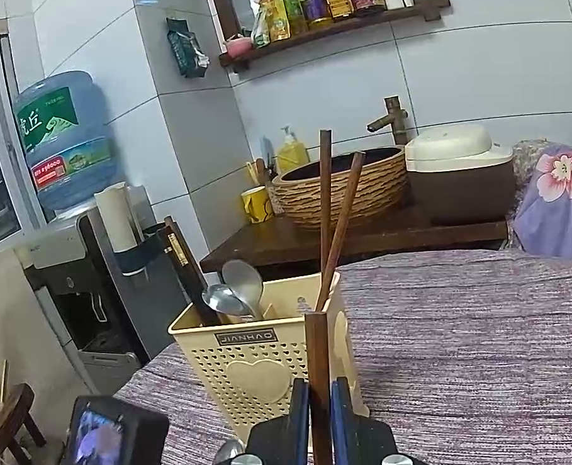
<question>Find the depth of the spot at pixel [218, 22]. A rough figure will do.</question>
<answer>around 1.25m</answer>
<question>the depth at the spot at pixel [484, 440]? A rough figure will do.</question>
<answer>around 0.26m</answer>
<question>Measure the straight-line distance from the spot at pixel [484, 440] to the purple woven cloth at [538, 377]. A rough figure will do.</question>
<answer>around 0.10m</answer>
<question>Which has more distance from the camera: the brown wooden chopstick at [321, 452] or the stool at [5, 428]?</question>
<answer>the stool</answer>
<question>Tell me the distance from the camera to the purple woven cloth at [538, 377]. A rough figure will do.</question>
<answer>around 0.30m</answer>
